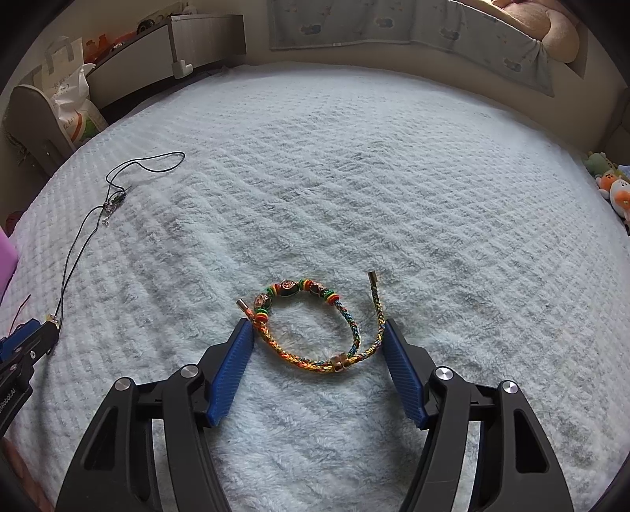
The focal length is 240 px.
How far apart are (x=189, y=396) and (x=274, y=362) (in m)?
0.045

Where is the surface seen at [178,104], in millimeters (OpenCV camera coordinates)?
(-313, -369, 388)

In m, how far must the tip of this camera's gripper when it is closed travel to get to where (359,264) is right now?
0.045

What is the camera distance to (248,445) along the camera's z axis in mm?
78

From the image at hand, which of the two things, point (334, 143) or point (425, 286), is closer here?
point (425, 286)

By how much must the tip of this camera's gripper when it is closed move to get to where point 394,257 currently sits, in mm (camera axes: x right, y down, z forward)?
(45, -43, 8)

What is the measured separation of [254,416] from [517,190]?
0.317 metres

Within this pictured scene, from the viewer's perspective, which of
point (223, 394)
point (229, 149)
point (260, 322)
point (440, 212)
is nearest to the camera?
point (223, 394)

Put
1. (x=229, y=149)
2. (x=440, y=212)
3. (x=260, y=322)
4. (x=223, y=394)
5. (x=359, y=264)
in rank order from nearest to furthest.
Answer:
(x=223, y=394), (x=260, y=322), (x=359, y=264), (x=440, y=212), (x=229, y=149)

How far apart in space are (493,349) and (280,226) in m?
0.147

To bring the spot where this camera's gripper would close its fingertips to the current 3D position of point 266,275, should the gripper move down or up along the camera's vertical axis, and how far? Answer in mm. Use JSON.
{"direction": "up", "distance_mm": 32}

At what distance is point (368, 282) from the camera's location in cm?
12.7

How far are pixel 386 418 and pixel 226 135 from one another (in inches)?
11.74

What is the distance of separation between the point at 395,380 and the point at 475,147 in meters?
0.324

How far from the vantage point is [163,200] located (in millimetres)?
169

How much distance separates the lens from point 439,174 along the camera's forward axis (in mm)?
194

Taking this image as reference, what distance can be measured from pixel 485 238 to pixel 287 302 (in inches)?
5.85

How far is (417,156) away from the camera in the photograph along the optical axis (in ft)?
0.693

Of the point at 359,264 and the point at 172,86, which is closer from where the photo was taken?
the point at 359,264

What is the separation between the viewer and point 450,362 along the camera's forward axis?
10.0 centimetres

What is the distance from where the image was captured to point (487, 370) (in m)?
0.095

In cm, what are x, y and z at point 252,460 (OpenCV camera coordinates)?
(-2.6, 7.9, 7.4)

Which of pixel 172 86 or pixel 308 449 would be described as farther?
pixel 172 86

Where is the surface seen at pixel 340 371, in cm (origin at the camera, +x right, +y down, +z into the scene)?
(1.0, 4.5, 9.9)

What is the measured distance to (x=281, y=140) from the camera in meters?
0.223

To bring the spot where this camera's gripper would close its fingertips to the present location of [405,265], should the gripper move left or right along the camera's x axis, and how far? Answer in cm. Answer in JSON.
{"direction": "right", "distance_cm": 5.0}

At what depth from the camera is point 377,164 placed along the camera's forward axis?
0.642 feet
